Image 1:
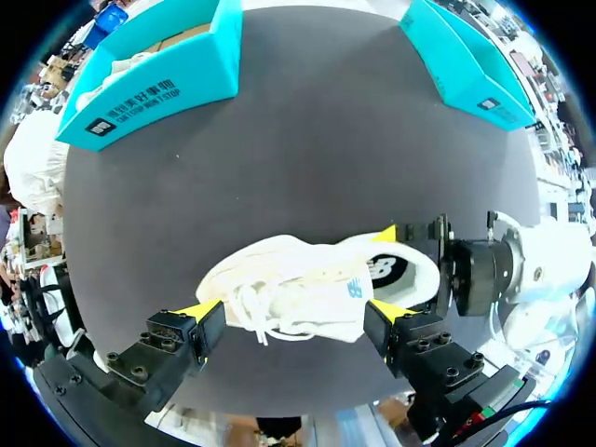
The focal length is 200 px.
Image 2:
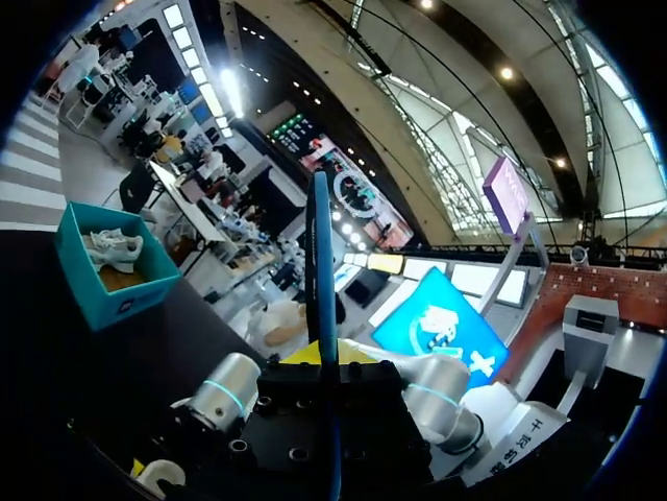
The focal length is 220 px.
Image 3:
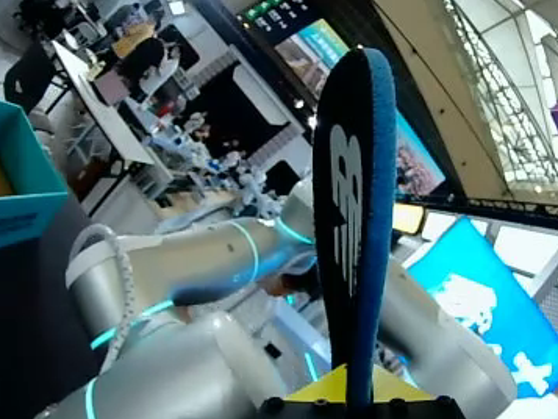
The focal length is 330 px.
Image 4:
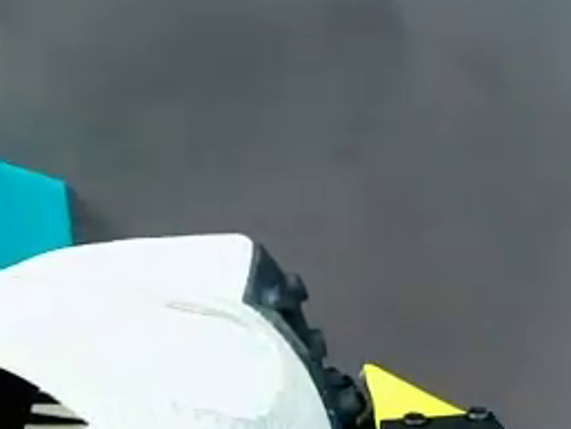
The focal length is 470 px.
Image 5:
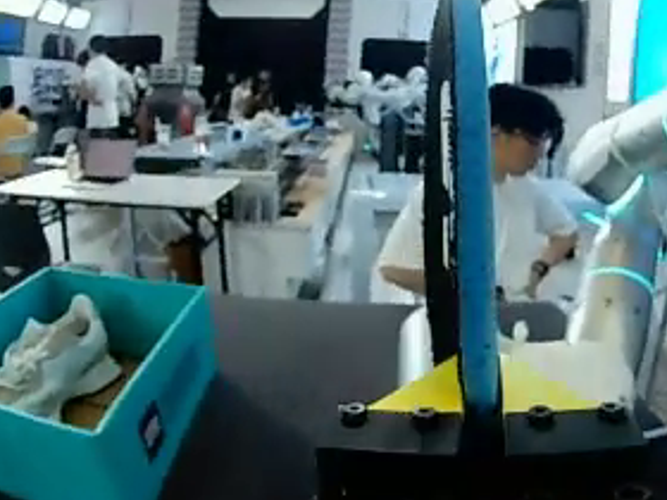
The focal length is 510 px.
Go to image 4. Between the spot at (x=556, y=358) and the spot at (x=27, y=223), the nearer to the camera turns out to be the spot at (x=27, y=223).
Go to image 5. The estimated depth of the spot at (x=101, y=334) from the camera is 0.69 m.
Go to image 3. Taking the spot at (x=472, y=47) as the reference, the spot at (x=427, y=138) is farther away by 1.42 m.
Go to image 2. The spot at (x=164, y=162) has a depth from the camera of 3.23 m.
